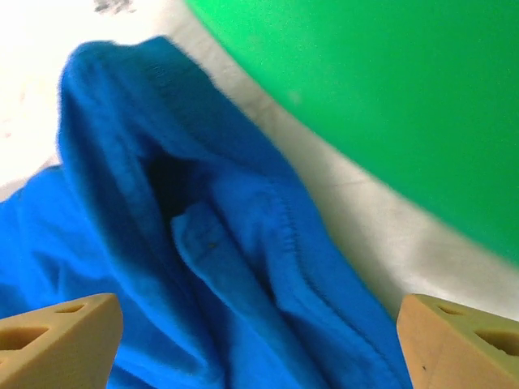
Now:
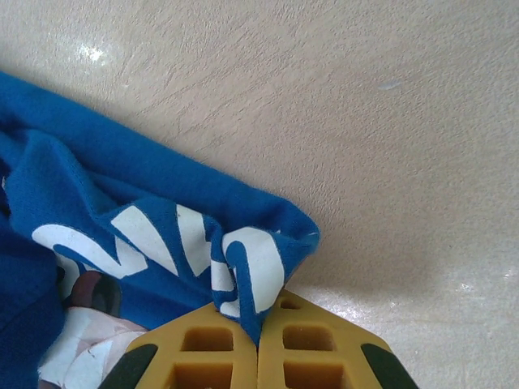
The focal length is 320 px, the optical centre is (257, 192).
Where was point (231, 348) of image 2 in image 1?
on the gripper
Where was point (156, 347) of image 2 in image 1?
on the gripper
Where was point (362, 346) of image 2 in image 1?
on the gripper
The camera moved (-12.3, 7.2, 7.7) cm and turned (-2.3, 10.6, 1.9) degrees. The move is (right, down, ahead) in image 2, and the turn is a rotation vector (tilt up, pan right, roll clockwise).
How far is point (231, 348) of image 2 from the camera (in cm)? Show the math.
Match in image 1: it moves with the camera, so can't triangulate
Depth by eye ≈ 7.2 cm
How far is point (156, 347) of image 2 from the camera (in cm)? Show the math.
Match in image 1: it moves with the camera, so can't triangulate
Depth by eye ≈ 6.3 cm
